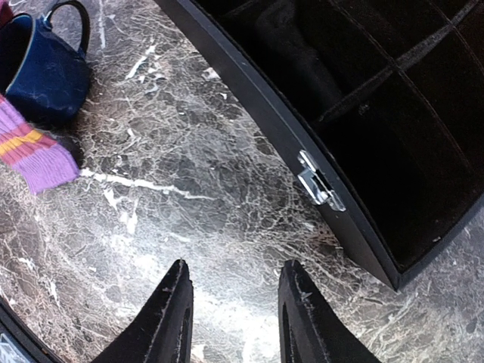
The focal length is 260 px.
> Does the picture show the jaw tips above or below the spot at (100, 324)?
The jaw tips appear above the spot at (100, 324) in the picture.
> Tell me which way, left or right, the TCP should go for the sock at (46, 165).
The sock at (46, 165)? left.
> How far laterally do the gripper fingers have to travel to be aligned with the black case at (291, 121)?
Best guess: 0.9 inches to the right.
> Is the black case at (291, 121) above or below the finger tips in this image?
The black case at (291, 121) appears above the finger tips in the image.
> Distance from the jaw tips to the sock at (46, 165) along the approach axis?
Roughly 4.2 inches ahead of the tips.
